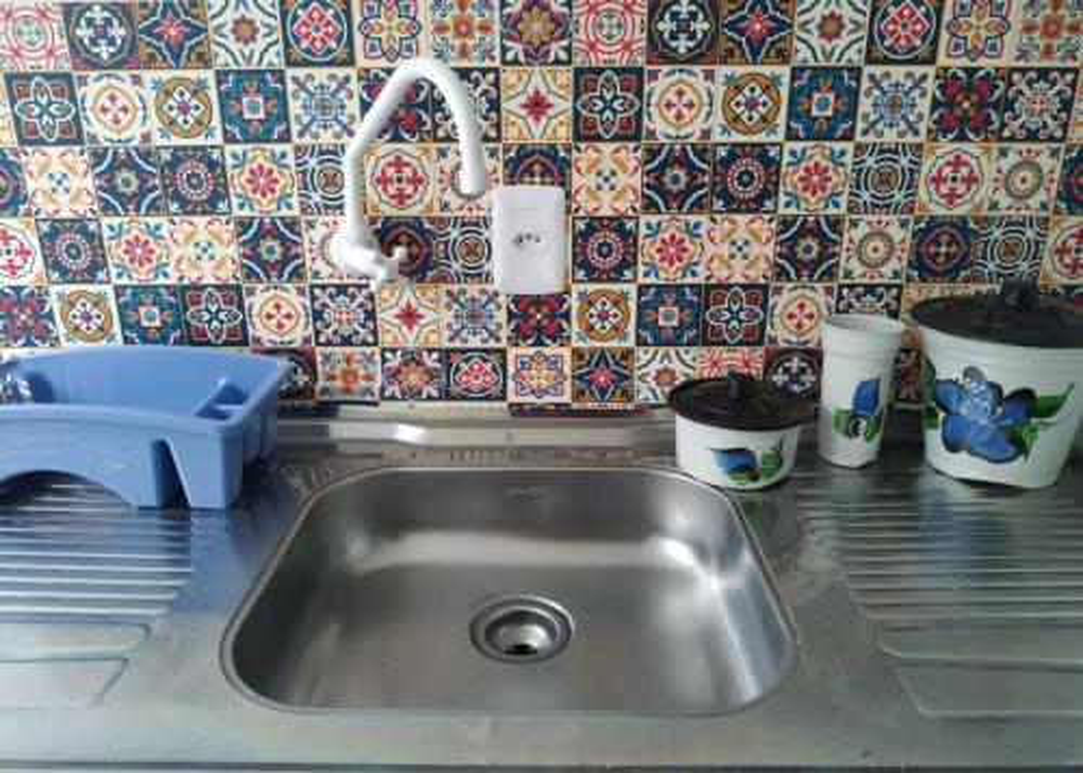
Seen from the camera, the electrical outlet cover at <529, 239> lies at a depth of 1175 mm.
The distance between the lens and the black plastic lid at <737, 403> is 1111 mm.
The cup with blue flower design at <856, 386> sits 1128 mm from the camera.
